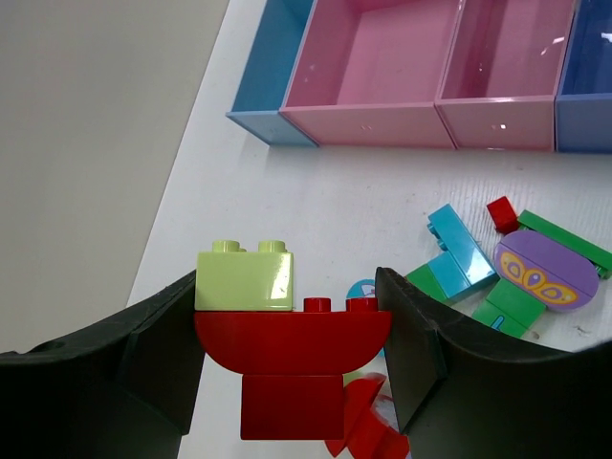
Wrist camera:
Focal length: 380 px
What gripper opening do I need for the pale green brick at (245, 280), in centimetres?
Probably around 2.0 cm.
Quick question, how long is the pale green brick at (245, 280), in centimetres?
About 3.1 cm, I think.
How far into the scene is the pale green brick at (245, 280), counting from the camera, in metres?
That's 0.121 m.
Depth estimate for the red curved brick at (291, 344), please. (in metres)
Its depth is about 0.118 m.
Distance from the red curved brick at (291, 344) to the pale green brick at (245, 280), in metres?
About 0.025 m apart.
